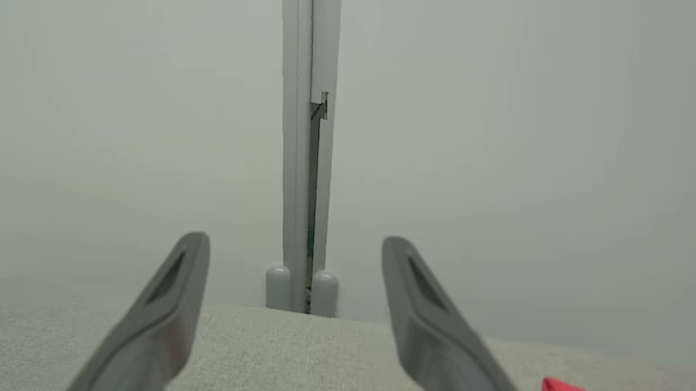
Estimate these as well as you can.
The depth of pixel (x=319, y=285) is 64.6 centimetres.
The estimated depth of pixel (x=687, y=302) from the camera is 59.7 centimetres.
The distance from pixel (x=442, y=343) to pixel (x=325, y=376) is 23.6 centimetres.
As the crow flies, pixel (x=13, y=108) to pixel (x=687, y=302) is 96.7 centimetres.
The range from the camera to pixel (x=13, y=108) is 60.1 centimetres.
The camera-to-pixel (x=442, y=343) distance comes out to 7.7 centimetres.
